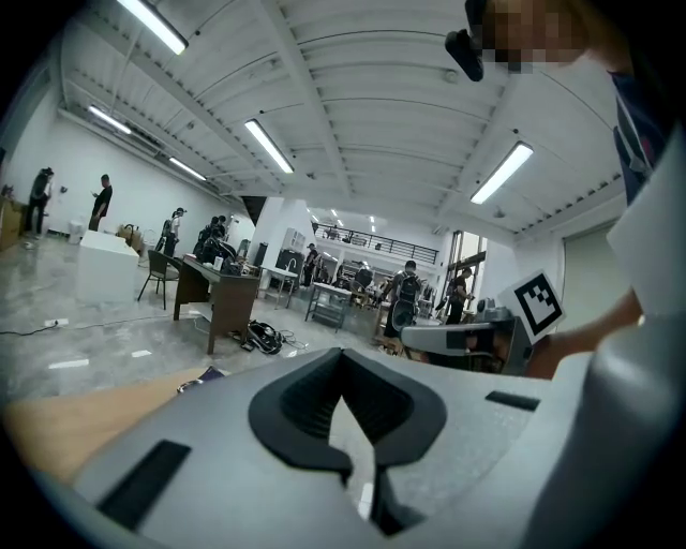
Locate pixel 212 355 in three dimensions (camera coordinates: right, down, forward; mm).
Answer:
(-1145, 768, 1128)

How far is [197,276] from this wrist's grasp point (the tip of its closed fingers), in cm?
213.5

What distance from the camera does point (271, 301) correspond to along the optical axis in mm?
3594

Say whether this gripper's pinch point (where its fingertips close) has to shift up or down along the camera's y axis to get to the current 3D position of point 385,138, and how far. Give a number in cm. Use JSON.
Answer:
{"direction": "up", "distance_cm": 178.6}

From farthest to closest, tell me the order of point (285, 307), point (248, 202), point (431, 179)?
point (248, 202), point (285, 307), point (431, 179)

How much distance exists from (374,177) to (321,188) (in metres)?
1.411

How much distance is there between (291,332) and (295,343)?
0.329m

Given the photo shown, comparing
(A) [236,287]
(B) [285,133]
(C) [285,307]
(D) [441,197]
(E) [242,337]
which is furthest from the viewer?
(C) [285,307]

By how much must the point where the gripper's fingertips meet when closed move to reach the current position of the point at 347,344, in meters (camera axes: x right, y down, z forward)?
(0.111, 1.144, 2.341)

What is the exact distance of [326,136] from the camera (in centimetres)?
175.9

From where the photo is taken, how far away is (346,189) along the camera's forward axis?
9.901ft

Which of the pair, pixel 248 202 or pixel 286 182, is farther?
pixel 248 202

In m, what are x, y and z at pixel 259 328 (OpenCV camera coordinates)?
(-0.972, 0.709, 1.775)

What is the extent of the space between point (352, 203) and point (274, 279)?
2.605 metres

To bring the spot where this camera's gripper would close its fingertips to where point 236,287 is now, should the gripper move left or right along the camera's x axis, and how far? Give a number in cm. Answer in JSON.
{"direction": "left", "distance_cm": 94.0}

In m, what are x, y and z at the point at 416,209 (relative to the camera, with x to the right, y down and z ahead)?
(1.598, -1.276, 3.102)

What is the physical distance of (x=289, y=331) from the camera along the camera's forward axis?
2284 millimetres

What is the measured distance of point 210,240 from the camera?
1321mm

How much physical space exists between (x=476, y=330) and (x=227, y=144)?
144.70 inches

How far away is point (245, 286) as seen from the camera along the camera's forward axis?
1411 mm

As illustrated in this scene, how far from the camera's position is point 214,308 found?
3.695ft

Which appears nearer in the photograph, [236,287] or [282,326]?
[236,287]

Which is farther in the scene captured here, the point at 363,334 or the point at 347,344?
the point at 363,334

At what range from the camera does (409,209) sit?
123.94 inches

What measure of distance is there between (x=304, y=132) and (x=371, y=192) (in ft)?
5.842

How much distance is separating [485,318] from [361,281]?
3938 millimetres

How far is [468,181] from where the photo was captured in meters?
1.800
